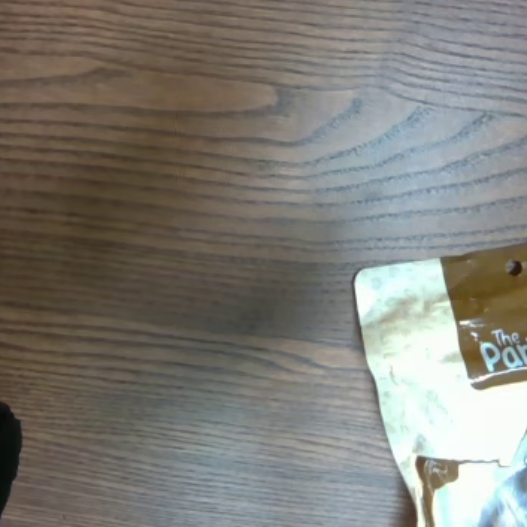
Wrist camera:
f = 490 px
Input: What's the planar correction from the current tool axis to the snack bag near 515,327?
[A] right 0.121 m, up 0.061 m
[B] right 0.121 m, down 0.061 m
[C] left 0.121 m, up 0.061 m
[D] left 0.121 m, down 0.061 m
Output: B
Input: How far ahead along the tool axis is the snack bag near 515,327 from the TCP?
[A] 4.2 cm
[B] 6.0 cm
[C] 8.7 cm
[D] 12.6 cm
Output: D
